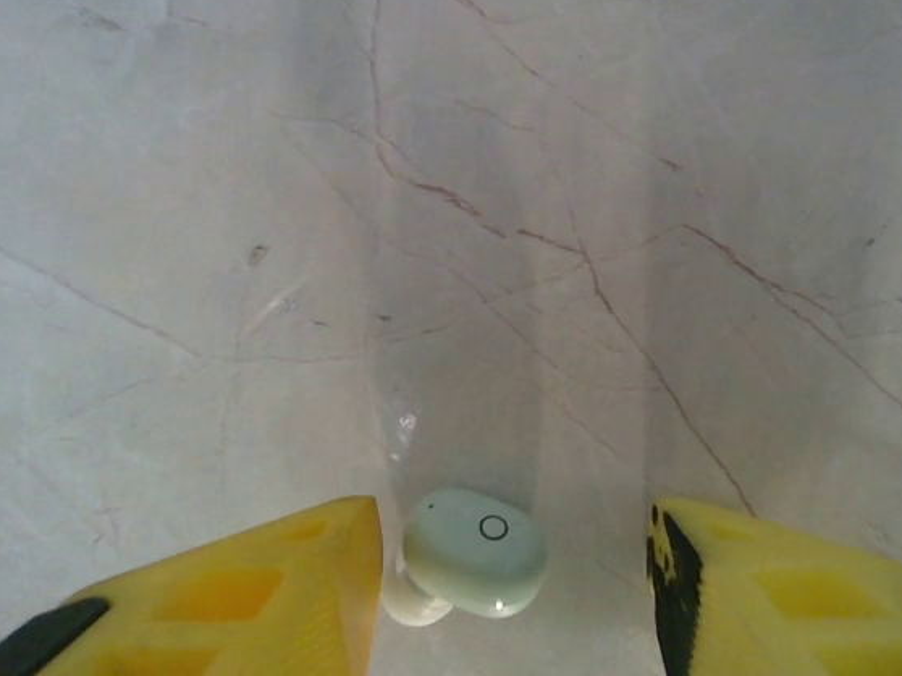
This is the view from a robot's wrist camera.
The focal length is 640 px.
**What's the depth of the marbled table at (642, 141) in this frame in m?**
About 0.088 metres.

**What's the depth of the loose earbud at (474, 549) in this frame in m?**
About 0.093 metres.

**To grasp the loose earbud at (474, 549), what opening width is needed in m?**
I'd estimate 0.022 metres.

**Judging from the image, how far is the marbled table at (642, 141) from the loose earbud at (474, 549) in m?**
0.063 metres or so.

